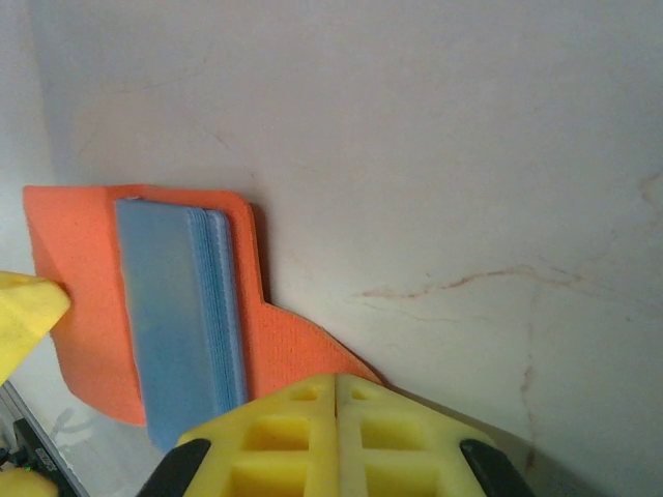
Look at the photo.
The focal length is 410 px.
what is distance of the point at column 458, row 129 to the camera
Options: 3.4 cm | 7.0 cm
7.0 cm
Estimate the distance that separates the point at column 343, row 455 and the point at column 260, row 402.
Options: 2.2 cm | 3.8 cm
2.2 cm
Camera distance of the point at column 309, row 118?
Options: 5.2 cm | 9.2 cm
9.2 cm
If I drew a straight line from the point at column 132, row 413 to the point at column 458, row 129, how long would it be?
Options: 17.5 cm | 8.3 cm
17.5 cm
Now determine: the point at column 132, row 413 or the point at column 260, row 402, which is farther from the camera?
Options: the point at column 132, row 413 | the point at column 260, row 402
the point at column 132, row 413
